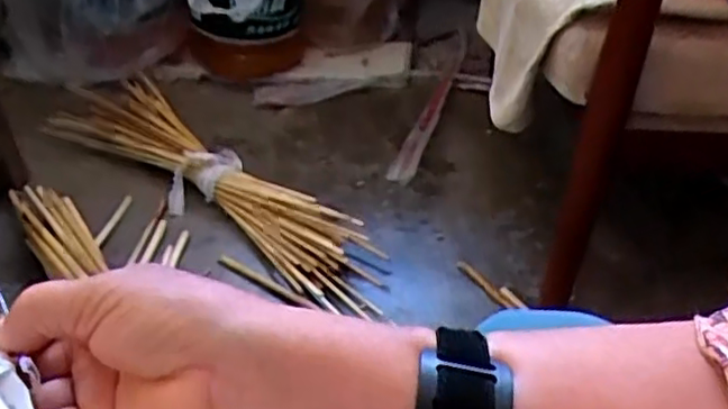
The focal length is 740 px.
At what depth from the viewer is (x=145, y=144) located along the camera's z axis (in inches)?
46.92

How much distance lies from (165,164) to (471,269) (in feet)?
1.662

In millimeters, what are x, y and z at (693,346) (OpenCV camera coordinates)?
(134, 58, 298)

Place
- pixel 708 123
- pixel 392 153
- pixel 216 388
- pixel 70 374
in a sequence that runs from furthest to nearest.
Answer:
pixel 392 153
pixel 708 123
pixel 70 374
pixel 216 388

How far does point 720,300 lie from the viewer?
107.0 centimetres

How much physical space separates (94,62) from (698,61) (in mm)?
1017

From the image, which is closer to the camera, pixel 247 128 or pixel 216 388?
pixel 216 388

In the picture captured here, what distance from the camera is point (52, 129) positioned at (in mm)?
1205

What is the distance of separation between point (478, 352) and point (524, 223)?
83.1cm

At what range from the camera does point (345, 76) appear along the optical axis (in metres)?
1.414

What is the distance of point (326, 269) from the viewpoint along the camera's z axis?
1011mm

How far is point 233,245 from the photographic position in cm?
106.9

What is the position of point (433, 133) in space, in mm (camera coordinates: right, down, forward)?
(120, -123, 1274)

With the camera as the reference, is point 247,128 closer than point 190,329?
No

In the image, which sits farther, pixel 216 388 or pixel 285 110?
pixel 285 110

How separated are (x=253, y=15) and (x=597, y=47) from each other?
30.86 inches

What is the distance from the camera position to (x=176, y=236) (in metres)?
1.072

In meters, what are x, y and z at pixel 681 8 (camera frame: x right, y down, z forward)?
(0.308, -0.190, 0.715)

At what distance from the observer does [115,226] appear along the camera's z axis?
1012mm

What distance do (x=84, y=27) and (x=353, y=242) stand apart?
0.640 metres

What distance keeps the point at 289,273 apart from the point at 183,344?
0.736 metres

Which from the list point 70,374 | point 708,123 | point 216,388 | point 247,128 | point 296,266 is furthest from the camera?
point 247,128

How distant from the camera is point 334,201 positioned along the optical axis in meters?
1.232
